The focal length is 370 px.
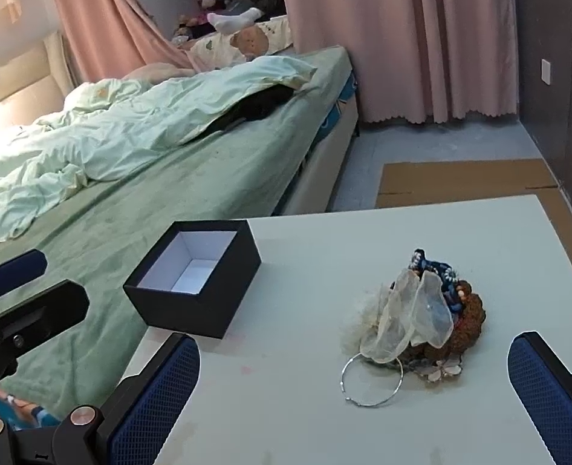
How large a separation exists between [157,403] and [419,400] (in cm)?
21.7

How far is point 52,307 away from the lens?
0.131 meters

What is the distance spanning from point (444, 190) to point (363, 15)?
0.903 m

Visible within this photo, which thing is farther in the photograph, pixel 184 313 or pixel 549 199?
pixel 549 199

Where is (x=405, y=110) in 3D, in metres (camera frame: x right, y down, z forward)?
(0.560, -0.590, 1.659)

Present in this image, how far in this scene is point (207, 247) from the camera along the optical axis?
442 mm

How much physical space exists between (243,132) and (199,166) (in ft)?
0.559

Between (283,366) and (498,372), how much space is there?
0.176m

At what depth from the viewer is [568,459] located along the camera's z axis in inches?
2.11

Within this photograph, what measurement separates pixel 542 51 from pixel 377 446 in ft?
4.812

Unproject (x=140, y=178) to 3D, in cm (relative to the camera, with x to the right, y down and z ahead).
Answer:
(-33.1, -11.8, 79.0)

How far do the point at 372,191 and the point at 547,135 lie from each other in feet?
2.418

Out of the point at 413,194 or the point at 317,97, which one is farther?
the point at 413,194

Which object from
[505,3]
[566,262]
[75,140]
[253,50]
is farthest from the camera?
[253,50]

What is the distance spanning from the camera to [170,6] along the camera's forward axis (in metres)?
2.116

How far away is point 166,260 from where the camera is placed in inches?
16.59

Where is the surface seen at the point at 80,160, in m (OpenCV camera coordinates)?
(-0.567, -0.189, 0.889)

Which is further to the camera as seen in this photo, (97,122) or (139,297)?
(97,122)

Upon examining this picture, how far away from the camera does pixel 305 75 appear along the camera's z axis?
0.988 metres

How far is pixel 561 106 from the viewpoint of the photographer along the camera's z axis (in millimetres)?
949

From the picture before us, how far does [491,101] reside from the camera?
1.477 metres

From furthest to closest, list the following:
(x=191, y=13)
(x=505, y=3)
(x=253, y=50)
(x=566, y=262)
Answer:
1. (x=191, y=13)
2. (x=253, y=50)
3. (x=505, y=3)
4. (x=566, y=262)

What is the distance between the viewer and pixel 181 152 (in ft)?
2.807
